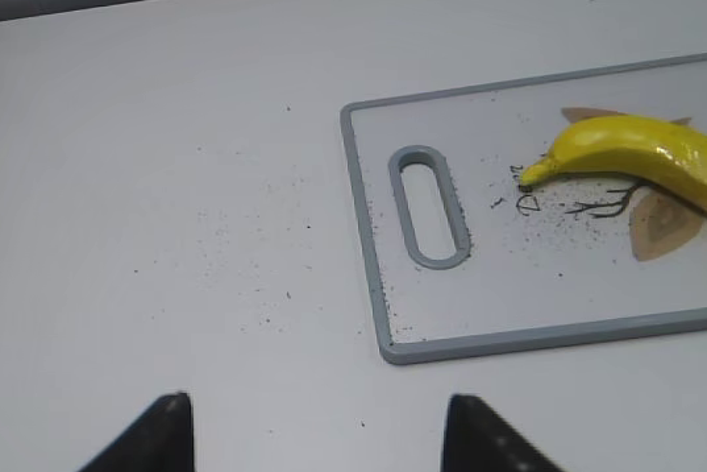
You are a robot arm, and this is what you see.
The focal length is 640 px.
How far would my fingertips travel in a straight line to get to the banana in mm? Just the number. 370
